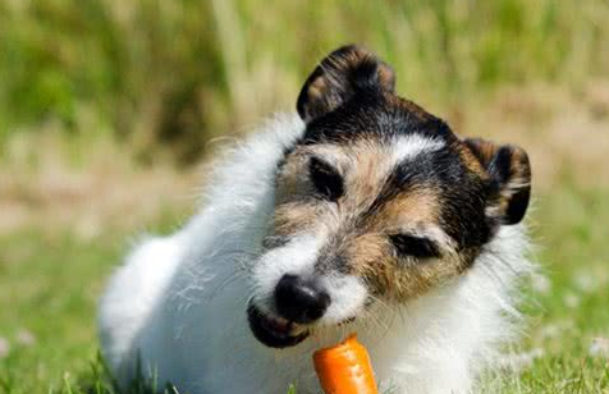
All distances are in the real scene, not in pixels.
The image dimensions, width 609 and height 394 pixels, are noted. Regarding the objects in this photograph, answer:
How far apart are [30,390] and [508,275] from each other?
8.78ft

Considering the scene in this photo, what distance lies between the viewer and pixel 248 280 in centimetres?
429

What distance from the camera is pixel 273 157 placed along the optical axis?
465 cm

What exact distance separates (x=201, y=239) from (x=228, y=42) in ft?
25.0

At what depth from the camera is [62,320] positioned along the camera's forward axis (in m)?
8.77

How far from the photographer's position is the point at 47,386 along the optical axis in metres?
5.68

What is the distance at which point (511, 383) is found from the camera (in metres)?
4.36

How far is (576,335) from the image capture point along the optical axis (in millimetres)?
6030

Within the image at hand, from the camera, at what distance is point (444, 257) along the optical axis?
165 inches

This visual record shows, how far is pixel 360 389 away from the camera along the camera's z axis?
4.00 m

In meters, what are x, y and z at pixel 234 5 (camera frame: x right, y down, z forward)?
(-0.83, -2.26, 12.21)

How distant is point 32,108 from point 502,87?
591 cm

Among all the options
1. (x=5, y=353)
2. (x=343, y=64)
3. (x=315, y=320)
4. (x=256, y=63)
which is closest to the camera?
(x=315, y=320)

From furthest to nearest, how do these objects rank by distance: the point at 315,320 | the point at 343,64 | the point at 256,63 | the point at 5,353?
1. the point at 256,63
2. the point at 5,353
3. the point at 343,64
4. the point at 315,320

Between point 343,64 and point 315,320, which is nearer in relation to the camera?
point 315,320

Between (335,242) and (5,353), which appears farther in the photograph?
(5,353)

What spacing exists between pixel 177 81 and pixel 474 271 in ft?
30.2

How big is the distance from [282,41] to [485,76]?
2581 mm

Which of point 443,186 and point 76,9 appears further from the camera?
point 76,9

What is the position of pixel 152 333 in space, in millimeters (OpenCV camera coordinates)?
(-795, 714, 5378)

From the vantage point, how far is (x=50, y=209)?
12.6 meters

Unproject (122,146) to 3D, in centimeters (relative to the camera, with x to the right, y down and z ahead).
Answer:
(-238, -66, 1343)

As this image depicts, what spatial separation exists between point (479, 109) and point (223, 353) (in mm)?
8543
